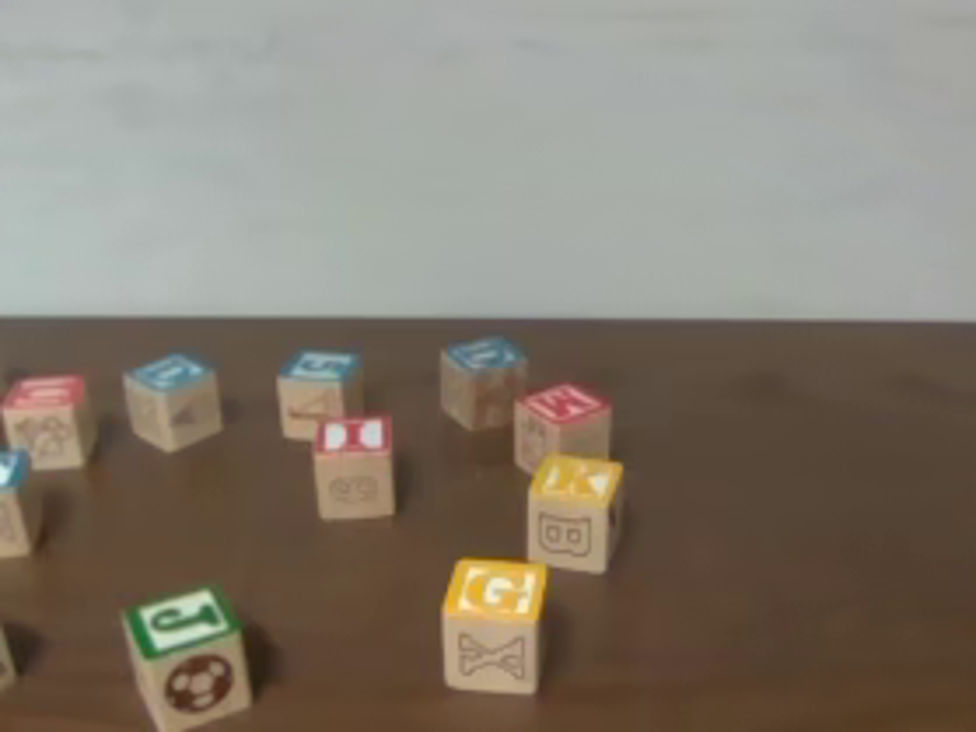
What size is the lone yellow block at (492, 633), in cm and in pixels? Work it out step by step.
Real size ≈ 4.1 cm
Edges: (488, 692), (497, 563)
Size in pixels = √((497 - 488)² + (692 - 563)²) = 129 px
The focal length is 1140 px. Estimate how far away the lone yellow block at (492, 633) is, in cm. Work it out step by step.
Depth = focal length × real size / size in pixels = 1140 × 4.1 / 129 = 36.2 cm
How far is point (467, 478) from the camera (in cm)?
47.4
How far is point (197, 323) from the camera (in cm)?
62.0
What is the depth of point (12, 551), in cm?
42.8
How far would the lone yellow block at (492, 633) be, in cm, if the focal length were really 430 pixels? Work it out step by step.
Depth = focal length × real size / size in pixels = 430 × 4.1 / 129 = 13.7 cm
